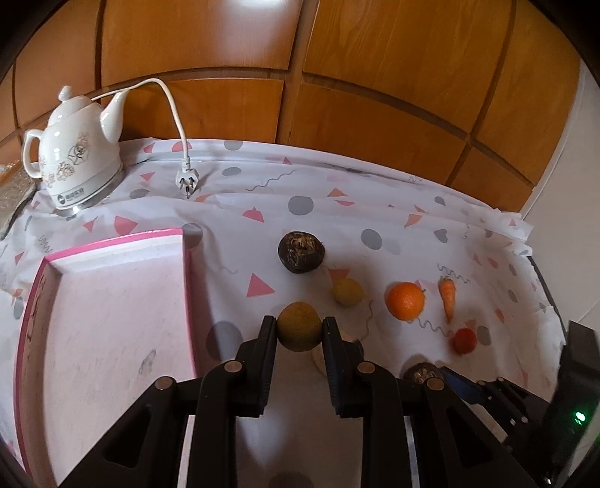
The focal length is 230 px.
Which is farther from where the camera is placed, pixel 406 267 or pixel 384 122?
pixel 384 122

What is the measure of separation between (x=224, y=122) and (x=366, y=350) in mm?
390

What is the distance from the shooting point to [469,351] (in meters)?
0.183

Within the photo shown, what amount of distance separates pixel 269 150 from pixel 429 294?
0.312 m

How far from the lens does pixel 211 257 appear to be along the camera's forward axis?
20.7cm

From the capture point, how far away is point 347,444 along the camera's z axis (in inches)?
4.91

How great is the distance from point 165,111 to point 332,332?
0.425 metres

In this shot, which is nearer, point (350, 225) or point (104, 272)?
point (104, 272)

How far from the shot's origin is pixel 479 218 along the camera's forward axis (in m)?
0.407

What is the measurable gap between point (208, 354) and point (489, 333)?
32.5cm

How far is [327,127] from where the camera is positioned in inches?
13.60

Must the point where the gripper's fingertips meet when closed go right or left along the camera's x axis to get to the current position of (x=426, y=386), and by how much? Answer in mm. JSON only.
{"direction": "right", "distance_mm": 46}

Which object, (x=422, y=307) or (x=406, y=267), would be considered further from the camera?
(x=406, y=267)

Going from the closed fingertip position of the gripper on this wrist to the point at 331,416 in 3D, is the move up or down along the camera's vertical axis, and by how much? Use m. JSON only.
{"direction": "down", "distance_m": 0.077}

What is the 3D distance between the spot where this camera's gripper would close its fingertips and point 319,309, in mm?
75

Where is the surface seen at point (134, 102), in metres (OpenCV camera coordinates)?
(-0.290, -0.283, 0.258)

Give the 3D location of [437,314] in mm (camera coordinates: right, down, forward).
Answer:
(161, 60, 226)

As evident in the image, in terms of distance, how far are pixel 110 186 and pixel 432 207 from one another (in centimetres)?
55.4

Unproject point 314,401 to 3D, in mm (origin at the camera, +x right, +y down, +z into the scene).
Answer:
(12, 101, 145)

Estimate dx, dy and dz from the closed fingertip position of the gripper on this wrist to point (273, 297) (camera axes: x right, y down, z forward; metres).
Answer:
(-0.021, -0.004, 0.070)

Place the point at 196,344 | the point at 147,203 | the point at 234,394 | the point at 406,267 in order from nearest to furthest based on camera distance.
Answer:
the point at 234,394, the point at 196,344, the point at 147,203, the point at 406,267

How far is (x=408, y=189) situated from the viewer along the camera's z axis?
1.244 feet

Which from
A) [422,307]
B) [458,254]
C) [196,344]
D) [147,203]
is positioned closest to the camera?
[196,344]

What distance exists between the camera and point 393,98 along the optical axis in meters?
0.299

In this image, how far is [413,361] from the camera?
0.183m

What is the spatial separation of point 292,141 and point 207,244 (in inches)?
10.14

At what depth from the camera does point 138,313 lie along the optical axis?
6.15 inches
